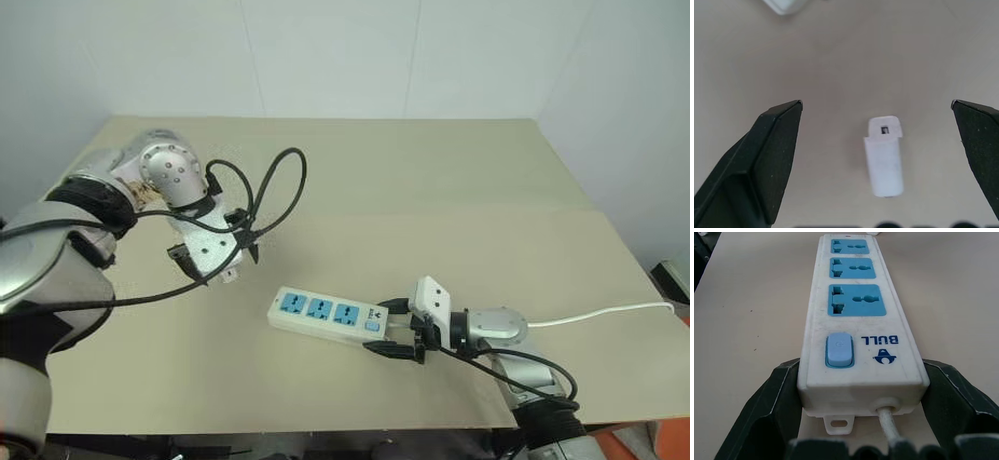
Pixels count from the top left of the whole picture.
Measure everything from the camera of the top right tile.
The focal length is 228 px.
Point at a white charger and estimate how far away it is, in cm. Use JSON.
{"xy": [884, 156], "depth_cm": 15.2}
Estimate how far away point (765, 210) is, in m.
0.065
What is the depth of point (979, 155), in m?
0.082
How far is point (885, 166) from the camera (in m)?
0.153
